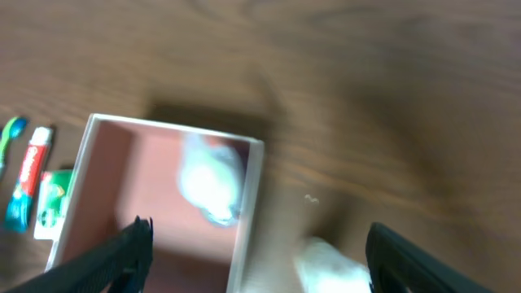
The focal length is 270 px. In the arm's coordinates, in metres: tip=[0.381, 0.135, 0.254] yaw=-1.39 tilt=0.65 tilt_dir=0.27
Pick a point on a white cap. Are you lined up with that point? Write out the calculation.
White cap: pixel (42, 134)
Going straight down, the gripper lands at: (272, 214)
Error right in the picture ≈ -0.328 m
Error up in the picture ≈ 0.108 m
Picture right, in the arm's axes = (cos(yaw), sin(yaw)) = (cos(-1.39), sin(-1.39)) = (0.180, -0.984)
Picture up, in the arm's axes = (-sin(yaw), cos(yaw)) = (0.984, 0.180)
Move = error right * picture right + error up * picture up = -0.328 * (0.180, -0.984) + 0.108 * (0.984, 0.180) = (0.047, 0.342) m
New position = tip + move = (0.381, 0.135) + (0.047, 0.342) = (0.428, 0.477) m
Distance to move = sqrt(0.047^2 + 0.342^2) = 0.345 m
Lined up (within 0.02 m)? 0.345 >= 0.02, so no
